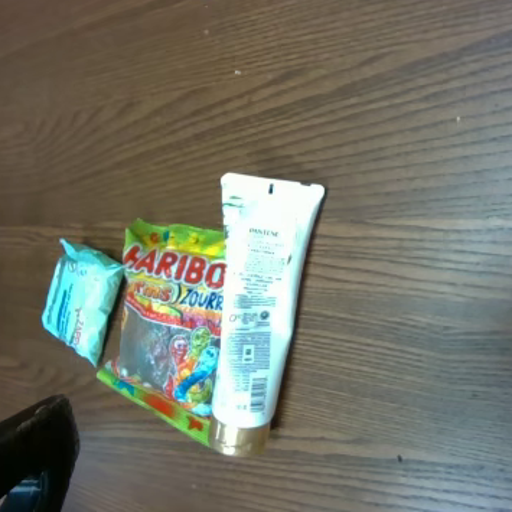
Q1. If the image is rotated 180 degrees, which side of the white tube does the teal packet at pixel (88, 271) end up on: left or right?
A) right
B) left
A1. A

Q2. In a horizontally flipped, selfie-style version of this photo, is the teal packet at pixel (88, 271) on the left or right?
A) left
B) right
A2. B

